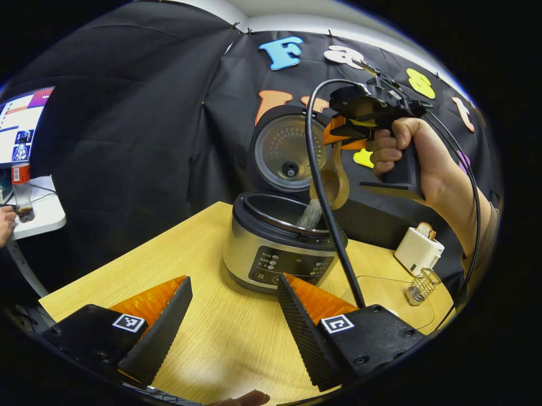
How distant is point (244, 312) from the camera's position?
0.687ft

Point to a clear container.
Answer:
[382, 290]

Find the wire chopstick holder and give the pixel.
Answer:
(422, 286)

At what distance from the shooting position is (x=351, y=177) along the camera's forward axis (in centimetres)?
64.4

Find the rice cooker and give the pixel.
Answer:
(283, 251)

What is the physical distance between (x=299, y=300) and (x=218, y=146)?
776mm

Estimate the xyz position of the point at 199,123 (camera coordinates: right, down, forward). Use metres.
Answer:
(-0.325, -0.433, 0.722)

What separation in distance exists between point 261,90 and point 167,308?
89.4 cm

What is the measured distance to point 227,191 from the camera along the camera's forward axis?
0.785m

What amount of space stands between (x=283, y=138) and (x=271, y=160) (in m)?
0.062

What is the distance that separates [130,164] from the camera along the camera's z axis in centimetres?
54.3

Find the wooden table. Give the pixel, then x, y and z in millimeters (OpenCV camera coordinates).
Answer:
[196, 248], at (-155, 110, 343)

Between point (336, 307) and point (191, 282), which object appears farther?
point (191, 282)

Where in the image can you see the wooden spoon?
(332,183)

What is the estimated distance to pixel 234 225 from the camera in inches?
9.92

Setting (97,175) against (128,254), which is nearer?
(128,254)

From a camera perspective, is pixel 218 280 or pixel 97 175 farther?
pixel 97 175

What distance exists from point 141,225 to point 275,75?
1.032 m

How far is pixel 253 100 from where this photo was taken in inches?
26.86

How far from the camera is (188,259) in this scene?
0.972ft

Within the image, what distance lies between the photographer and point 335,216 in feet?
2.272

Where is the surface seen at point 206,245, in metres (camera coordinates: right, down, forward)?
(-0.139, 0.108, 0.368)

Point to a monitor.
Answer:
[11,132]
